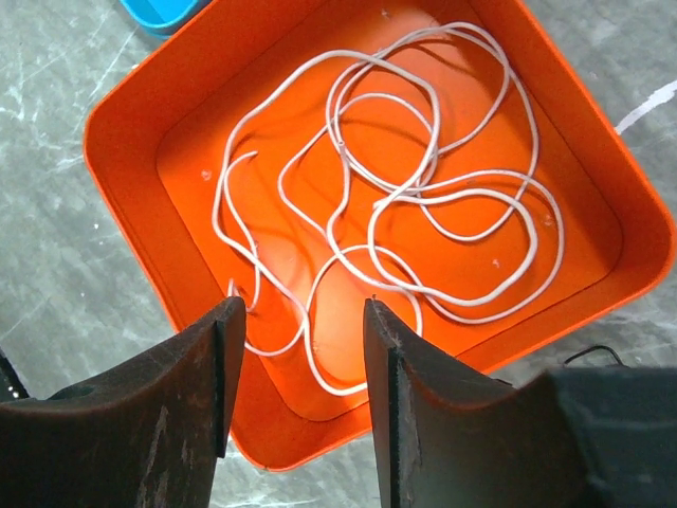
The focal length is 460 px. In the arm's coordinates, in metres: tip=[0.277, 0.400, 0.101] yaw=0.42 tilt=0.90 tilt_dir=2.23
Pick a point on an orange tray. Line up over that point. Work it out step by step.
Orange tray: at (162, 122)
Spot straight below the gripper: (361, 288)
Error right in the image ~ -0.106 m
Error up in the image ~ 0.089 m
Image right, in the arm's axes = (cos(yaw), sin(yaw)) = (cos(0.42), sin(0.42)) = (0.913, 0.408)
Image up, in the arm's axes = (-sin(yaw), cos(yaw)) = (-0.408, 0.913)
Move = error right * image right + error up * image up = -0.106 * (0.913, 0.408) + 0.089 * (-0.408, 0.913) = (-0.133, 0.038) m
Goal = tip + move = (0.277, 0.400) + (-0.133, 0.038) = (0.144, 0.438) m
Length of the move = sqrt((-0.133)**2 + 0.038**2) = 0.138 m
Lined up to begin with (within 0.02 m)? 0.138 >= 0.02, so no
